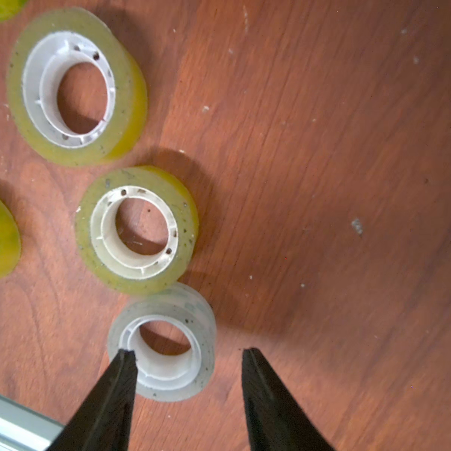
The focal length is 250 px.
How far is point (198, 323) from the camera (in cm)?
10.4
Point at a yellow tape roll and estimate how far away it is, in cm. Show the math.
Position in the image: (65, 38)
Opposite edges: (21, 134), (125, 49)
Apparent span = sqrt((125 - 21)^2 + (134 - 49)^2) = 134 px
Real span ≈ 4.8 cm
Depth = focal length * real span / apparent span = 250 * 4.8 / 134 = 9.0 cm
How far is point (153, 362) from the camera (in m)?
0.120
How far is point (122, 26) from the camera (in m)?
0.098
